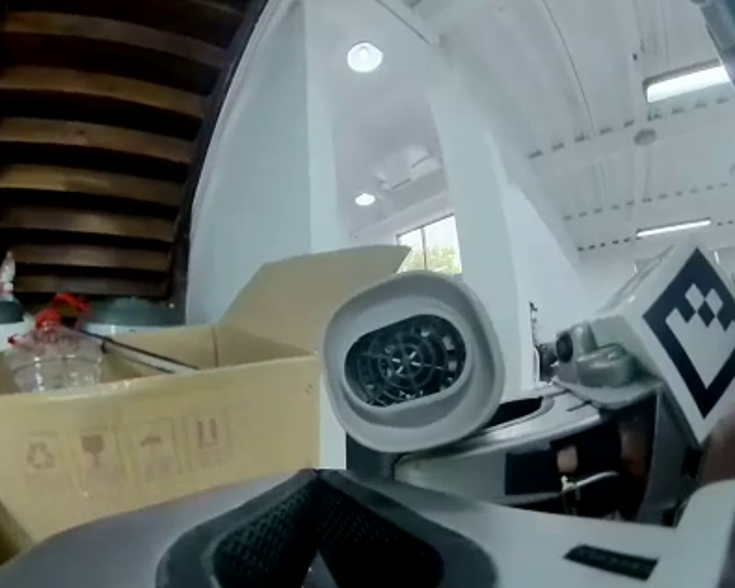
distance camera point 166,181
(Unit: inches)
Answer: Maybe 59.5 in.
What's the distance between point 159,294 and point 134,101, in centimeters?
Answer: It comes to 148.3 cm.
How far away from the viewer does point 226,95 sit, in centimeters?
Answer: It's about 157.0 cm away.
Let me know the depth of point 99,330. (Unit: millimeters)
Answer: The depth is 839 mm.
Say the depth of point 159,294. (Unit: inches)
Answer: Approximately 76.0 in.
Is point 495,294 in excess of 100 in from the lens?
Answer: No
